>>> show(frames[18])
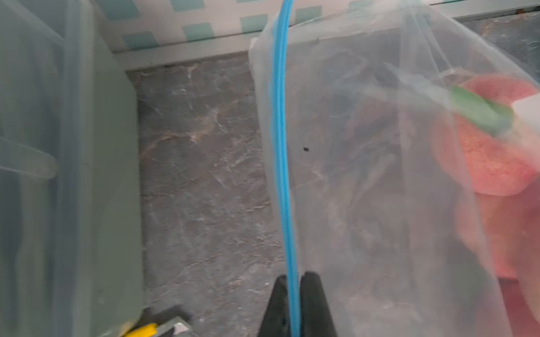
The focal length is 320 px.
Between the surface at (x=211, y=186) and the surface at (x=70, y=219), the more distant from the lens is the surface at (x=211, y=186).
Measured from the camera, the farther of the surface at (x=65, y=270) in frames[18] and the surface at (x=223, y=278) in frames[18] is the surface at (x=223, y=278) in frames[18].
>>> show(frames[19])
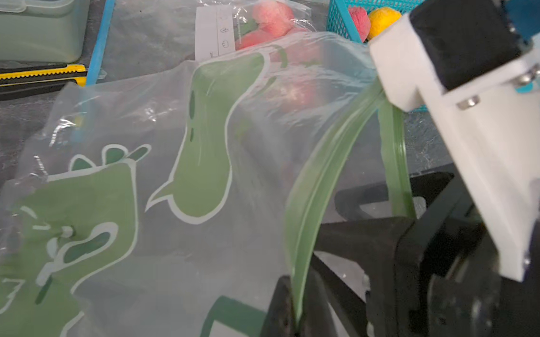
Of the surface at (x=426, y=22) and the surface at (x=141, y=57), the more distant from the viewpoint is the surface at (x=141, y=57).
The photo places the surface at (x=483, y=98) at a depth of 98 mm.
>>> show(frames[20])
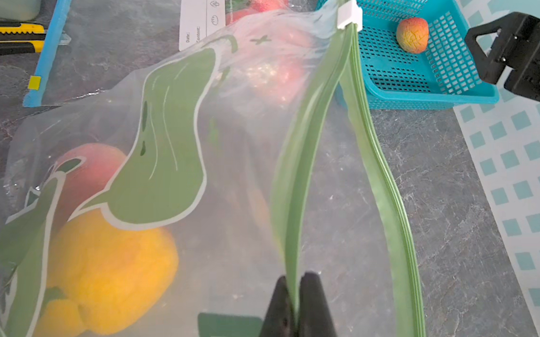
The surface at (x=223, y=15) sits 384 mm from the camera.
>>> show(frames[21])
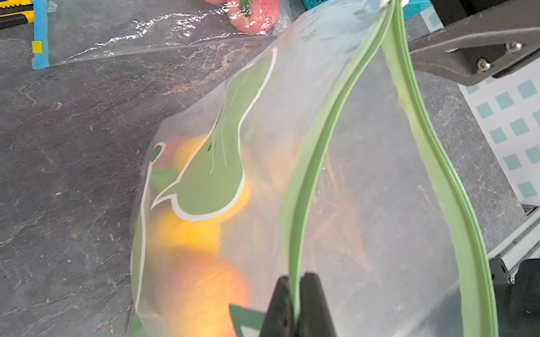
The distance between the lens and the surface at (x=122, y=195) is 366 mm.
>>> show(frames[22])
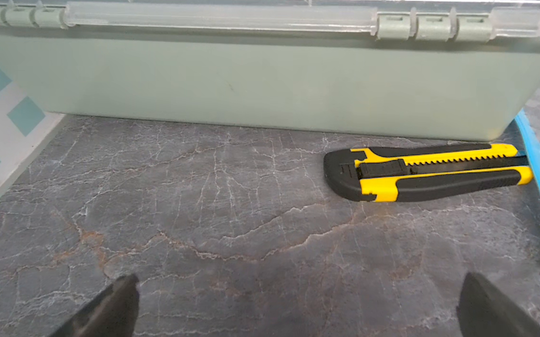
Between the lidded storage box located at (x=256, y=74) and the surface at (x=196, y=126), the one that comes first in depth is the lidded storage box located at (x=256, y=74).
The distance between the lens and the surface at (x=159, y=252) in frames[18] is 276 mm.
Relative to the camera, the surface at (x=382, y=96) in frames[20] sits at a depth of 420 mm.
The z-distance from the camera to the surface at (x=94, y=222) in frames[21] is 351 mm.
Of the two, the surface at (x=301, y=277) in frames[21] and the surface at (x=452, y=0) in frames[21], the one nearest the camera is the surface at (x=301, y=277) in frames[21].
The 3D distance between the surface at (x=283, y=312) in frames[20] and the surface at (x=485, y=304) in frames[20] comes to 591 mm.
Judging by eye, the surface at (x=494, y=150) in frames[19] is 102 mm from the camera.
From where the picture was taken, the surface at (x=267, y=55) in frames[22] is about 187 mm away.
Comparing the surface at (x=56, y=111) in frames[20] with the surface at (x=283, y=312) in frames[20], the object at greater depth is the surface at (x=56, y=111) in frames[20].
